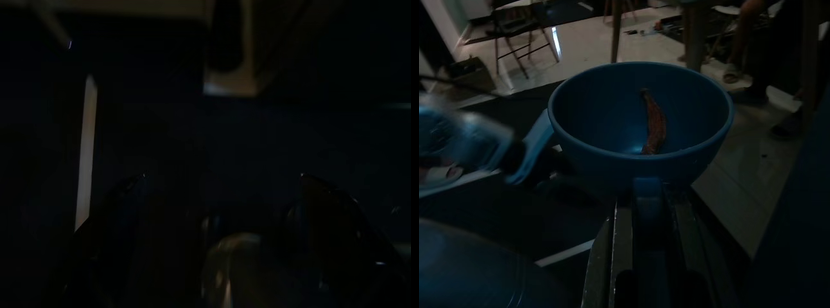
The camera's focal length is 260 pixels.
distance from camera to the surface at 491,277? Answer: Close to 25.5 centimeters.
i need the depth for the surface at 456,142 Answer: About 30.7 centimeters.
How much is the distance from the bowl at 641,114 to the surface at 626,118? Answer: I'd say 1.1 centimeters.
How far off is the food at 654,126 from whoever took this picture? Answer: The depth is 16.7 centimeters.
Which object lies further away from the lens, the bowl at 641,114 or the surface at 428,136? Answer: The surface at 428,136 is further away.
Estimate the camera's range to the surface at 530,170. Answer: I'd estimate 35.5 centimeters.
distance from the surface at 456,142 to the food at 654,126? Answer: About 25.8 centimeters apart.
